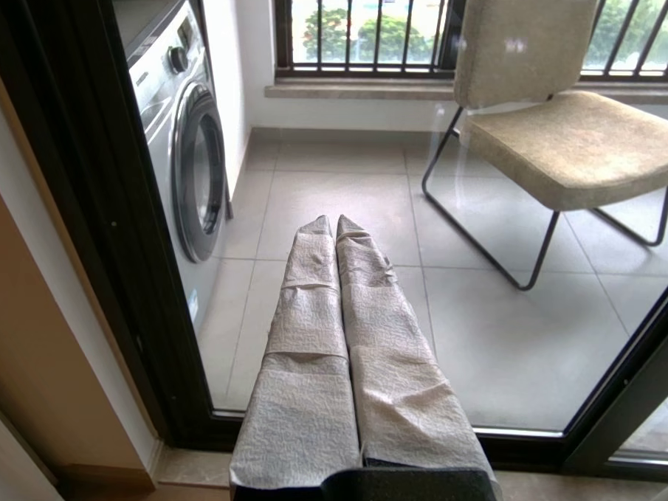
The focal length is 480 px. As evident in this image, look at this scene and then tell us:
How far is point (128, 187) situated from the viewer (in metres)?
0.73

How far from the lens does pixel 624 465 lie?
121.5cm

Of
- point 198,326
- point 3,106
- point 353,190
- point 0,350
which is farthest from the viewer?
point 353,190

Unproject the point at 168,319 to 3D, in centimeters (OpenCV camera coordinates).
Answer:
(-32.7, 14.0, 93.3)

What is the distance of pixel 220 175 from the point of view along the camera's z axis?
1515 millimetres

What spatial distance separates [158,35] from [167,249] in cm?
55.0

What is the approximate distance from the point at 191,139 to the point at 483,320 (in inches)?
39.58

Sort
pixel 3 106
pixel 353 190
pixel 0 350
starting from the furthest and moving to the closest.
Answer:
pixel 353 190
pixel 0 350
pixel 3 106

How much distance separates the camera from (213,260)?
158.2 cm

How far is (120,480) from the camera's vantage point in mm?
1115

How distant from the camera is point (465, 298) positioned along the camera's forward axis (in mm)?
1575

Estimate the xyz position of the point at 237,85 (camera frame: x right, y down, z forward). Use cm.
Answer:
(-39.6, -67.1, 198.5)

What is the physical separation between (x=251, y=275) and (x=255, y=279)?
0.073 feet

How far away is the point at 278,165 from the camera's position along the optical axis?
2108 millimetres

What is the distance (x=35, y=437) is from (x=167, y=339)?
1.257 feet

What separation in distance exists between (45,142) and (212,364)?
3.098 feet

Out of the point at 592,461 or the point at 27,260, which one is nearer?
the point at 27,260

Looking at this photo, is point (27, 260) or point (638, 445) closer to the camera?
point (27, 260)

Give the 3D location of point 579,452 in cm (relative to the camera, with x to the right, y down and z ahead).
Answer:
(57.3, 47.5, 115.8)

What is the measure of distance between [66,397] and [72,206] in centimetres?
41.7

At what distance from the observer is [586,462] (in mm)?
1183

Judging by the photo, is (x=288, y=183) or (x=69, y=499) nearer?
(x=69, y=499)

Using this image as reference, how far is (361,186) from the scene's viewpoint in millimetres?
1974
